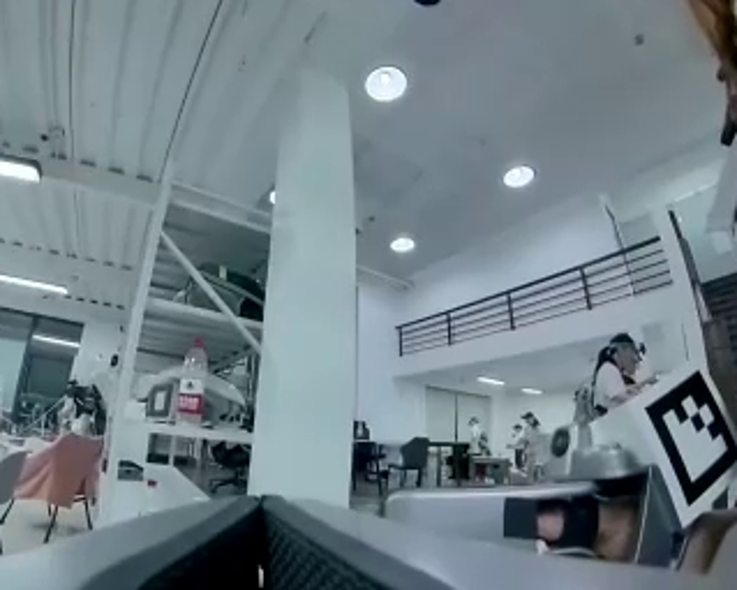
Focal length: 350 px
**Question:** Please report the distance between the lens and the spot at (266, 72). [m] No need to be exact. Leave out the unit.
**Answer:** 1.8

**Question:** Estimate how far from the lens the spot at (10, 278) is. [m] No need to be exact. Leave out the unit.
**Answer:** 3.0

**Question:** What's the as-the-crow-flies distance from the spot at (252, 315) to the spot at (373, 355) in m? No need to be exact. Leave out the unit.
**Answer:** 6.3

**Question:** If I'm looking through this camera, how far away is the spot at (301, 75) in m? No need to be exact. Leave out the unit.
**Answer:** 1.6

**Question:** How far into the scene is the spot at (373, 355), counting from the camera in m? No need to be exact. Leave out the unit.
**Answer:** 7.5

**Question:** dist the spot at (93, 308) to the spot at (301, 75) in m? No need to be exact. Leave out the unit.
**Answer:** 4.4

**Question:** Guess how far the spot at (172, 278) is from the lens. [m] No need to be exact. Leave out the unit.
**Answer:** 1.7

